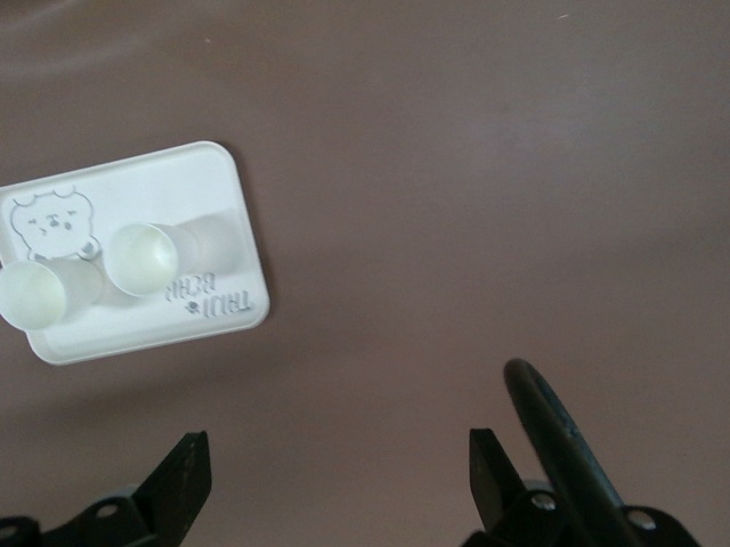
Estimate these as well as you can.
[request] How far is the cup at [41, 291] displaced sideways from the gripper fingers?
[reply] 328 millimeters to the left
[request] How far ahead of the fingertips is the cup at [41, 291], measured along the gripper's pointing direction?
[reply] 300 millimeters
